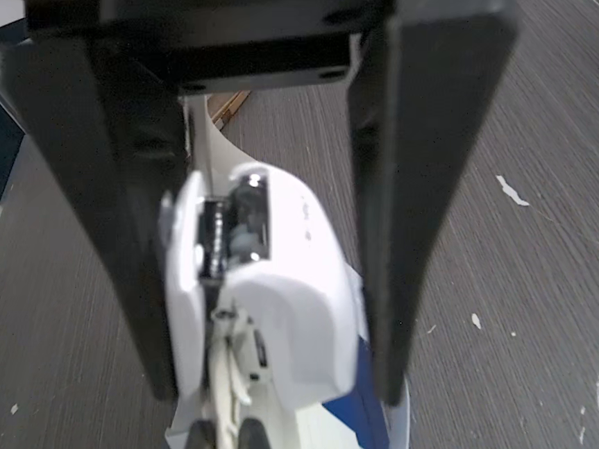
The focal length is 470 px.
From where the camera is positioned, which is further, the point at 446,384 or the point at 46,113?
the point at 446,384

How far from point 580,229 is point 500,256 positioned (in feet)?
0.191

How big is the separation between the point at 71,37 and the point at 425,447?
318mm

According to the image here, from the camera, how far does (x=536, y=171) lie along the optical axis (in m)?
0.422

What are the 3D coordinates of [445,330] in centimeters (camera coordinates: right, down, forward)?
(9.9, 6.9, 36.3)

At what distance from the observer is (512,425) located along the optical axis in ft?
1.062

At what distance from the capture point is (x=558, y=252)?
0.380 metres

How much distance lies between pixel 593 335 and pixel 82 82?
0.359m

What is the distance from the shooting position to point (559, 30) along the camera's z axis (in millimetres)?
506

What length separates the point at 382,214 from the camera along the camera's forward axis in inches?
3.58

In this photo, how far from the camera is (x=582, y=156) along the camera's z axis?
0.421 m

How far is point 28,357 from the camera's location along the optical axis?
0.420m

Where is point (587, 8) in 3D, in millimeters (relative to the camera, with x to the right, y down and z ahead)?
(285, -208, 515)

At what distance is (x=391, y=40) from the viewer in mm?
75

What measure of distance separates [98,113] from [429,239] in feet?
0.215

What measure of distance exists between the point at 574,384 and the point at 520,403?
33mm

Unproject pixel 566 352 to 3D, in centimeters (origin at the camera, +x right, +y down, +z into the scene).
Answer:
(16.6, 7.4, 34.1)

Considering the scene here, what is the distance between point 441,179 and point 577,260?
334mm

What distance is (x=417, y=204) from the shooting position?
89 millimetres
